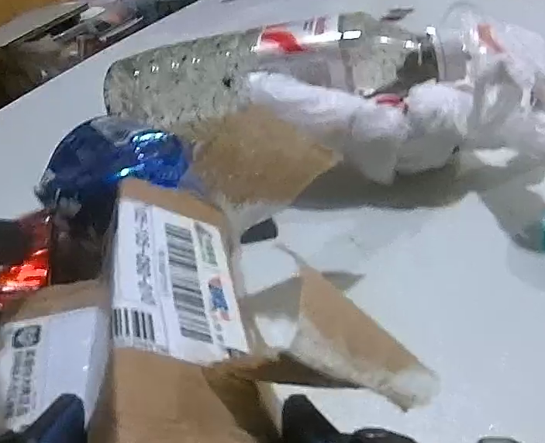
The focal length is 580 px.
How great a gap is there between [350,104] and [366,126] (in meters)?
0.014

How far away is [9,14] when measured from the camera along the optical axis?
111.8cm

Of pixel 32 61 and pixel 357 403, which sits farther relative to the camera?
pixel 32 61

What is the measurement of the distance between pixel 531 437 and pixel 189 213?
13.0 cm

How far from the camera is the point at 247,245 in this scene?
0.904ft

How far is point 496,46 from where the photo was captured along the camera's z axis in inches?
11.89

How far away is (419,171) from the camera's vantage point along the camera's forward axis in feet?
0.962

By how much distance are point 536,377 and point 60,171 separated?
221 millimetres

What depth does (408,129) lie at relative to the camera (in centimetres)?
26.0

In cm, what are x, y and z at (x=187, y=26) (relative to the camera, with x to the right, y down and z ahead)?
(-9.6, -23.4, 66.1)

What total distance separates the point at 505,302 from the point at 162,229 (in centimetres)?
13.1

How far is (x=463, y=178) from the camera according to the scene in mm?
280

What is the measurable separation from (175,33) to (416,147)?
46.6 cm

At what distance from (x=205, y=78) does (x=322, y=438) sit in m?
0.275

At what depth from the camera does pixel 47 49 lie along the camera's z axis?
2.966ft

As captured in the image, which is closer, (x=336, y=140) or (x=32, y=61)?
(x=336, y=140)

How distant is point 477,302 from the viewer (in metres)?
0.212

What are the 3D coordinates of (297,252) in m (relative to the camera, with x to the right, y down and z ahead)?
(0.011, 0.014, 0.262)

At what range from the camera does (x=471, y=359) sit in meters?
0.190

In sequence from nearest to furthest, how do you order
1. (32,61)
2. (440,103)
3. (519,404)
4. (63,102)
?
1. (519,404)
2. (440,103)
3. (63,102)
4. (32,61)

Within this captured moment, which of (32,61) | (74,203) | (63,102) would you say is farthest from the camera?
(32,61)

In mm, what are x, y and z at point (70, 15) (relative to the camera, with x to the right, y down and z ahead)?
(-352, -378, 952)
